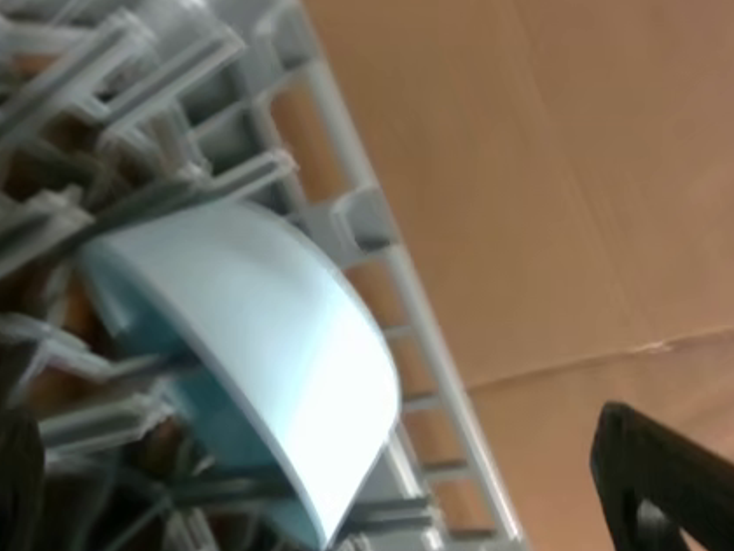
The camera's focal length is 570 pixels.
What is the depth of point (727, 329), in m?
0.345
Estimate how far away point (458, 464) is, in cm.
28.5
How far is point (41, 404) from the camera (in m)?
0.205
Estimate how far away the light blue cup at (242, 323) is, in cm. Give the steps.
Physical span: about 9.9 cm
Opposite edges: (157, 221), (366, 473)
Span in the image = sqrt((366 - 157)^2 + (473 - 221)^2) = 327 px
Depth = focal length * physical span / span in the image = 570 * 9.9 / 327 = 17.3 cm
